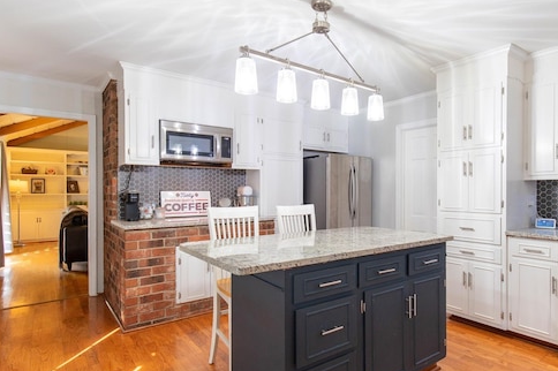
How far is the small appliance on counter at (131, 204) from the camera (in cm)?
349.6
